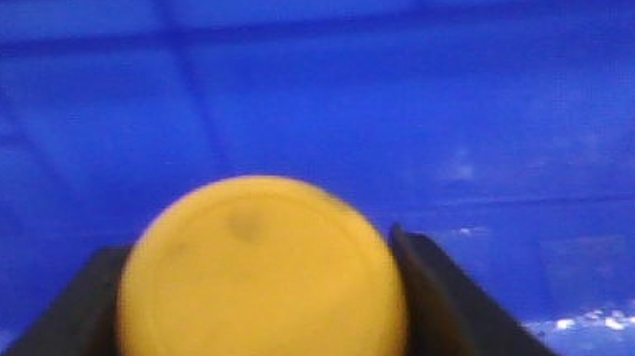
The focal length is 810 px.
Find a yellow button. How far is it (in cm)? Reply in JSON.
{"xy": [263, 315], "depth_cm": 9.9}
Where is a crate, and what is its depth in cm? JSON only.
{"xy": [525, 73], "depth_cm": 24.7}
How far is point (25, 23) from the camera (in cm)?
23.3
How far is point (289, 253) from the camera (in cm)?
10.4
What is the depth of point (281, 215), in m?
0.11
